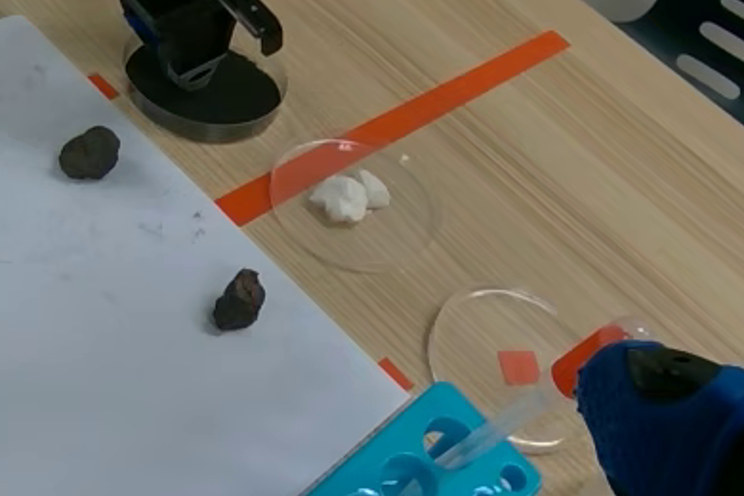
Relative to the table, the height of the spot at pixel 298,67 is 0.000 meters.
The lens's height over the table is 0.287 meters.
